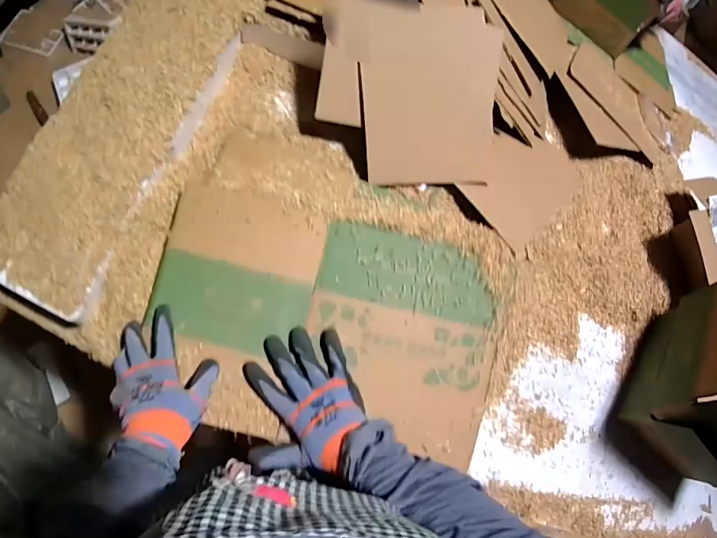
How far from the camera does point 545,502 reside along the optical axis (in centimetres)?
58.0

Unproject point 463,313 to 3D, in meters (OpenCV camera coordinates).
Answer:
(0.134, 0.055, 0.580)

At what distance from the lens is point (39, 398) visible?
0.97m

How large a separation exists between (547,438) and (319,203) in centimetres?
46.4

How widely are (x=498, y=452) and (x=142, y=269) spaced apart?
52.9 centimetres

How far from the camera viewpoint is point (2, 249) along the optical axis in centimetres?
45.0

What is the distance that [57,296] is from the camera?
0.45m

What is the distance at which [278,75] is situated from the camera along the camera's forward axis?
656 millimetres

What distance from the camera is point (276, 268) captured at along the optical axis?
21.37 inches

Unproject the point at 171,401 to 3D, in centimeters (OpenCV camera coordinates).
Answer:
(-18.0, 13.4, 42.3)

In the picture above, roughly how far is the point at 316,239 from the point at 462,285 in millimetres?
193

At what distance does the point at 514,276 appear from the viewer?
0.61 meters

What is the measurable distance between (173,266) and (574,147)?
67.6 centimetres

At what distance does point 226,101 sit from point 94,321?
14.05 inches

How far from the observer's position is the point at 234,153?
0.58 m

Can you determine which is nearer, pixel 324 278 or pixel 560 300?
pixel 324 278

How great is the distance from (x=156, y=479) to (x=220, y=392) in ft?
0.46

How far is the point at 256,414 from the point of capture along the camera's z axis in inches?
19.79

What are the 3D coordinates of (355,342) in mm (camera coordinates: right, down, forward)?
(-3, 85, 549)

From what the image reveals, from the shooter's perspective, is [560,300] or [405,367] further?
[560,300]
